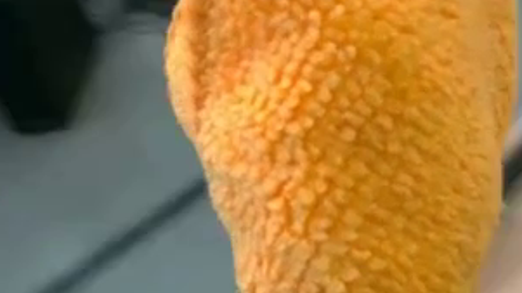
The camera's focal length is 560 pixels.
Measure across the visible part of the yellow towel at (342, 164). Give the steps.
Physical size ≈ 4.0 cm
Edges: (203, 164), (500, 164)
Size in pixels = 500 − 203 = 297 px
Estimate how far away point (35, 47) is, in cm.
200.1
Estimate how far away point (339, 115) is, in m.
0.067
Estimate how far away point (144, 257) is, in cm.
162.5
